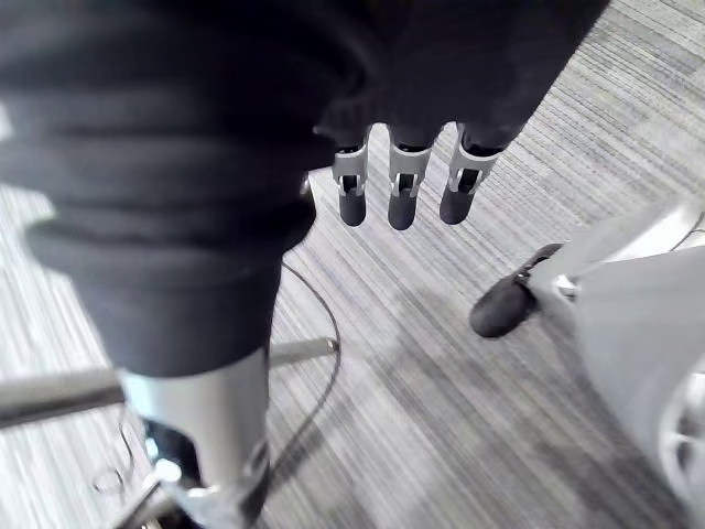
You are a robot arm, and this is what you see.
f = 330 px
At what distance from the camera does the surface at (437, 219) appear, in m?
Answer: That's 0.574 metres.
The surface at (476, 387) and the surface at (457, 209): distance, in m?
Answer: Just about 0.432 metres.
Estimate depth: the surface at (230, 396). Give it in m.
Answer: 0.076 metres.
